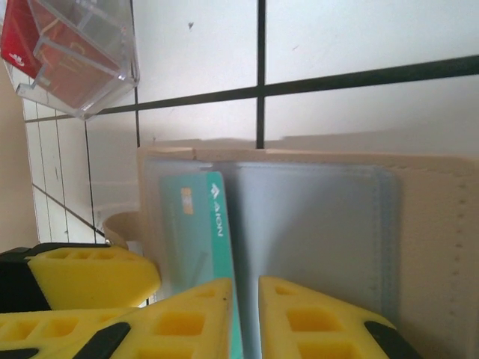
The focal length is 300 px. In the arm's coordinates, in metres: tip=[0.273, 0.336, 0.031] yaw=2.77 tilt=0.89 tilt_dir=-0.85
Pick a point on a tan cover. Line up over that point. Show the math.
Tan cover: at (439, 186)
Going straight down, the gripper lands at: (283, 275)
Error right in the picture ≈ 0.047 m
Error up in the picture ≈ 0.036 m
Picture right, in the arm's axes = (cos(yaw), sin(yaw)) = (cos(2.77), sin(2.77)) = (-0.932, 0.363)
Picture up, in the arm's axes = (-sin(yaw), cos(yaw)) = (-0.363, -0.932)
Move = error right × picture right + error up × picture up = 0.047 × (-0.932, 0.363) + 0.036 × (-0.363, -0.932) = (-0.057, -0.016) m
Target = tip + move = (0.273, 0.336) + (-0.057, -0.016) = (0.216, 0.320) m
Length of the move = √((-0.057)² + (-0.016)²) = 0.059 m
Lined up to begin with (within 0.02 m)? 0.059 ≥ 0.02, so no
